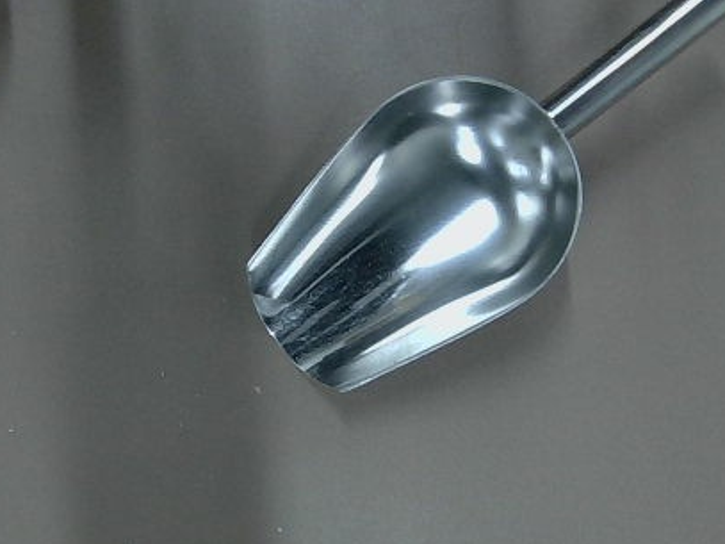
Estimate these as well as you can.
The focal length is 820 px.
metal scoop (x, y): (421,234)
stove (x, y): not in the image
